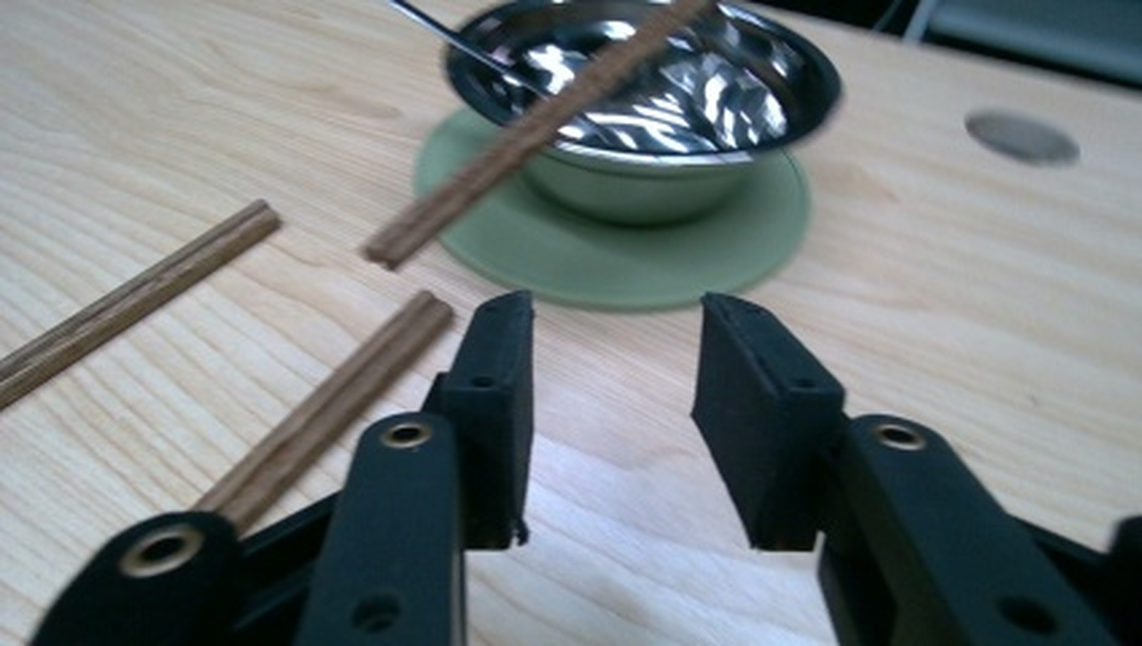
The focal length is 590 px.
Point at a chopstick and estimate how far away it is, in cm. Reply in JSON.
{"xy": [259, 477], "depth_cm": 14.4}
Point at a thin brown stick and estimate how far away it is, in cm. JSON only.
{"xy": [36, 362], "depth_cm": 16.6}
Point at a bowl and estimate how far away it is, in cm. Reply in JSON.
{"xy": [653, 157], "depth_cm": 16.2}
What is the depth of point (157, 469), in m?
0.15
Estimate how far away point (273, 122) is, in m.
0.27
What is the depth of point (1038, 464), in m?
0.16
